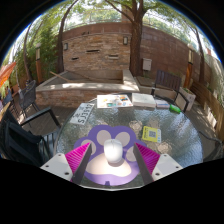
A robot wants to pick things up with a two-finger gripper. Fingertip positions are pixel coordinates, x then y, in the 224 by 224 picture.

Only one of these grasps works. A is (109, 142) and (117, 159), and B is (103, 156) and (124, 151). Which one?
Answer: B

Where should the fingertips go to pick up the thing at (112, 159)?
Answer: [[101, 151], [124, 150]]

